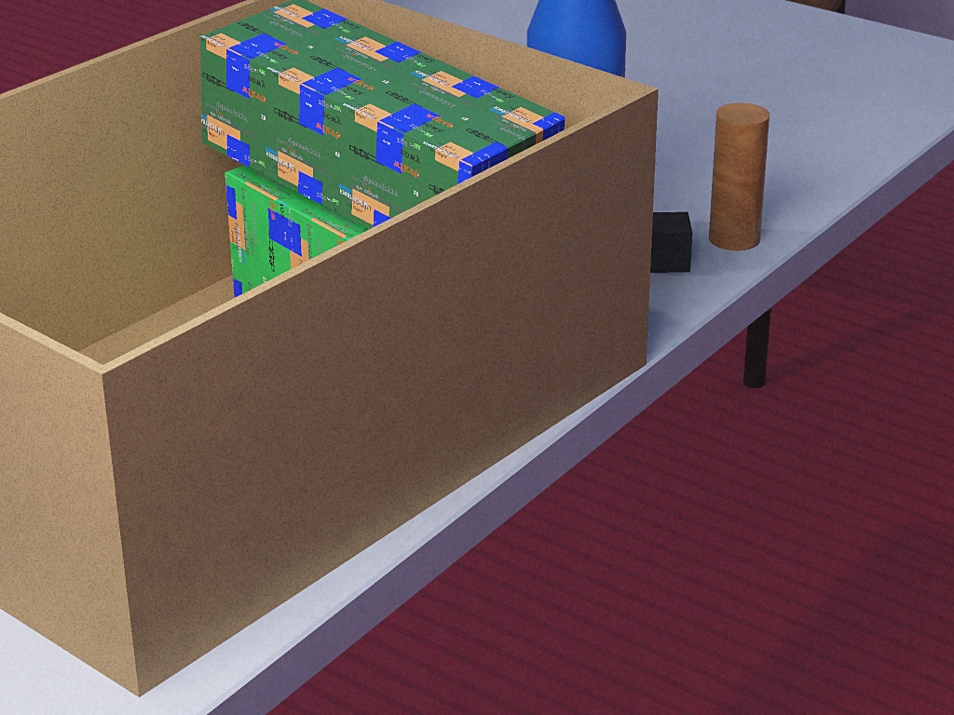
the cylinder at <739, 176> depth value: 1.26 m.
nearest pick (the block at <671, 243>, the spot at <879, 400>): The block at <671, 243>.
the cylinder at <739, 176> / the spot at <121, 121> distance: 0.38 m.
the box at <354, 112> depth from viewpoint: 1.06 m.
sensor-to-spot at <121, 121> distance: 1.14 m.
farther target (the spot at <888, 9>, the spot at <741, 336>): The spot at <888, 9>.
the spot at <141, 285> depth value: 1.19 m.
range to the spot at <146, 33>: 3.68 m.
